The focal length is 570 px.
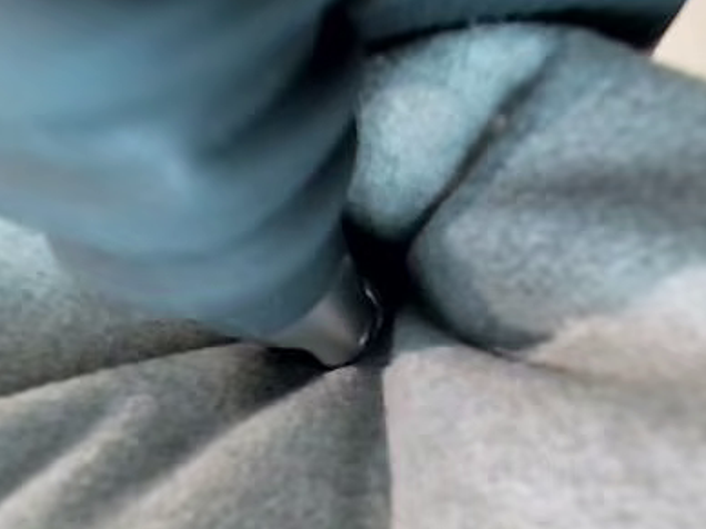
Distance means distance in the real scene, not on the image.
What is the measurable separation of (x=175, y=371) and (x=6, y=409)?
0.072ft

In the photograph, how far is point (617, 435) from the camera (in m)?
0.064

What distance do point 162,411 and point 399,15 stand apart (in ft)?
0.193

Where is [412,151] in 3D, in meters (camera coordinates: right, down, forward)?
(0.008, -0.014, 0.076)

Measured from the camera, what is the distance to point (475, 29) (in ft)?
0.254

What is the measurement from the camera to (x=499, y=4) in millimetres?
76

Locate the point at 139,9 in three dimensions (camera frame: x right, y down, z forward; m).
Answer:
(-0.016, -0.019, 0.046)

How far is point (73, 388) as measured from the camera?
3.03 inches

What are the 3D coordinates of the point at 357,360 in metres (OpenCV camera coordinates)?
(0.001, 0.015, 0.086)

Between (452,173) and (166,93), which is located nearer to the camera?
(166,93)

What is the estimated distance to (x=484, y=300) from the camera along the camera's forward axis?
7.5 cm

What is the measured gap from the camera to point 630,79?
77 mm

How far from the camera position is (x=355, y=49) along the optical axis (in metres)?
0.069

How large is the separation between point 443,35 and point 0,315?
0.248ft

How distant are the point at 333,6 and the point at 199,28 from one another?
2.3 centimetres

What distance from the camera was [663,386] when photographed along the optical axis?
66 mm

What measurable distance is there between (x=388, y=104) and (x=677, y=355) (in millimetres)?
46

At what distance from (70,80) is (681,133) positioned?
0.223 ft

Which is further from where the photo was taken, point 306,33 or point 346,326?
point 346,326

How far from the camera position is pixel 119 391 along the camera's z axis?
3.04 inches
